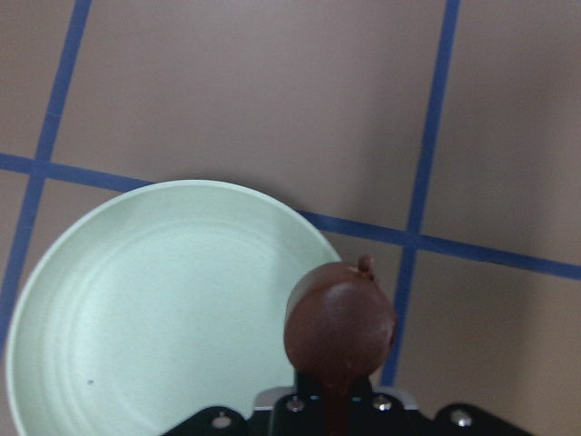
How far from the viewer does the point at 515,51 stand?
0.29 metres

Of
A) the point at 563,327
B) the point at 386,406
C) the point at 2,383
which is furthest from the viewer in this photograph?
the point at 563,327

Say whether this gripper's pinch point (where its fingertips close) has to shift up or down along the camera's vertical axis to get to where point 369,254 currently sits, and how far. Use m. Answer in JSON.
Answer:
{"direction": "up", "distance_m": 0.034}

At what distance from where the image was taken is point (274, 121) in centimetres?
27.4

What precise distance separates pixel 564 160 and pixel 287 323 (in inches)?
10.08

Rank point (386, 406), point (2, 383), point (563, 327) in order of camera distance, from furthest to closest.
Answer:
point (563, 327) > point (2, 383) > point (386, 406)

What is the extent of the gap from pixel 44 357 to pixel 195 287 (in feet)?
0.30

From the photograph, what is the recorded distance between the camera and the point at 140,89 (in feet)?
0.88

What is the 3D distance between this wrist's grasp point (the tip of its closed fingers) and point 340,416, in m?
0.04

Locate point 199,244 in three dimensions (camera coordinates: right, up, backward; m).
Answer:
(-0.059, -0.017, -0.261)

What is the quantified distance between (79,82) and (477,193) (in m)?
0.27

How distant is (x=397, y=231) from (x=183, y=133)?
152mm

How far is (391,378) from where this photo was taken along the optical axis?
0.886 feet

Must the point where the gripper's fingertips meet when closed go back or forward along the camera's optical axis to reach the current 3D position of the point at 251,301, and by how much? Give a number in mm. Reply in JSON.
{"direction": "forward", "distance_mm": 101}

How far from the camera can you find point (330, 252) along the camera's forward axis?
244 mm

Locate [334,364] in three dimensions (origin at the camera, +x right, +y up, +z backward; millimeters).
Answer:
(12, -43, -123)

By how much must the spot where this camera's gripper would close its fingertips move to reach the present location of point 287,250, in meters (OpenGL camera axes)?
(-0.016, 0.038, -0.100)

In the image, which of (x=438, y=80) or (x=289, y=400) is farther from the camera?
(x=438, y=80)

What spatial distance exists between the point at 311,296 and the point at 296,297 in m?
0.01

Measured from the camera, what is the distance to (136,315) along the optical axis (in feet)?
0.84

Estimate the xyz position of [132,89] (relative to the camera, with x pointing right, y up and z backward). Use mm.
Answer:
(-104, 82, -268)

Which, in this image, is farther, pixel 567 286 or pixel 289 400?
pixel 567 286

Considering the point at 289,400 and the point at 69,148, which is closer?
the point at 289,400

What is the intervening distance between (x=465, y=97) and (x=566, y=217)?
108 millimetres

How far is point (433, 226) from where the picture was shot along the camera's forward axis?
10.98 inches

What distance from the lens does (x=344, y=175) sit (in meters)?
0.28

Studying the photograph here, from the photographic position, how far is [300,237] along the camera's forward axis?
0.826 feet
